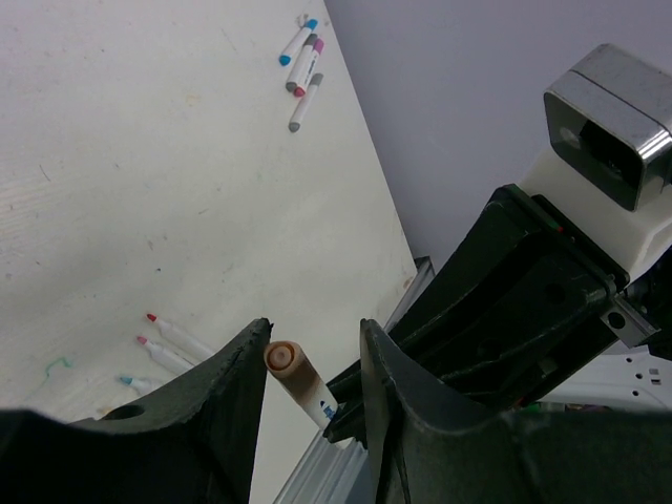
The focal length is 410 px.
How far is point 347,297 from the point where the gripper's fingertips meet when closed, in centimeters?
41.0

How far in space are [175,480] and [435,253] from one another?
76.3cm

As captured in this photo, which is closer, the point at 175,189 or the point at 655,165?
the point at 655,165

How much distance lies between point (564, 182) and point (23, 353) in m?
0.307

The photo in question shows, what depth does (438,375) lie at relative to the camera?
166 millimetres

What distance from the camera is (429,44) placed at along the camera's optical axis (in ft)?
2.070

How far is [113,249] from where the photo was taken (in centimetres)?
30.1

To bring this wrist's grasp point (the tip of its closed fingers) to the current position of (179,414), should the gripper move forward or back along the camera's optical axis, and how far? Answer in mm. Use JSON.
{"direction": "back", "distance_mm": 78}

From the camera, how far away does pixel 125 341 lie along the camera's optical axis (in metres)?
0.298

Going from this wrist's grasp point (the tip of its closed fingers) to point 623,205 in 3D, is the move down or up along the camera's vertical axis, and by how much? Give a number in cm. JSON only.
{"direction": "up", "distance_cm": 4.2}

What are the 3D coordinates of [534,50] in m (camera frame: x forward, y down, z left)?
(0.577, -0.291, -0.274)

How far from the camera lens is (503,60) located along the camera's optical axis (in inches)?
23.58

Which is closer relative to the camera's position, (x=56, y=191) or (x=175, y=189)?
(x=56, y=191)

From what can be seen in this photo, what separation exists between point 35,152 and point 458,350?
0.290 m

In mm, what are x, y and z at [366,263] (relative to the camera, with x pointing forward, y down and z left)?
(616, 12, -37)

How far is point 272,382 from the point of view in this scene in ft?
1.367

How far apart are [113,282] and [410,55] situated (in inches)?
22.15

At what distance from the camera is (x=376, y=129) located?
72.8cm

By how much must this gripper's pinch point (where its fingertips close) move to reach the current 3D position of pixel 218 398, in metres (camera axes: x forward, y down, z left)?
(-0.067, 0.004, 0.017)

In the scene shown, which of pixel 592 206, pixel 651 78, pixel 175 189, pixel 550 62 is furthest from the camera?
pixel 550 62

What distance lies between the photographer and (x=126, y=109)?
0.326 m

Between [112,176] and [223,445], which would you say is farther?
[112,176]

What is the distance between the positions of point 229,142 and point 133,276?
0.175 meters

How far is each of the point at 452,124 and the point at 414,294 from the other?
29.7 cm

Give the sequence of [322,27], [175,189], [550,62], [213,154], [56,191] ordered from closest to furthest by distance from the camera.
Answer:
[56,191]
[175,189]
[213,154]
[550,62]
[322,27]

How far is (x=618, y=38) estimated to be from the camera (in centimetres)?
53.2

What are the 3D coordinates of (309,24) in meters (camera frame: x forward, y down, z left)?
(0.579, -0.328, 0.048)
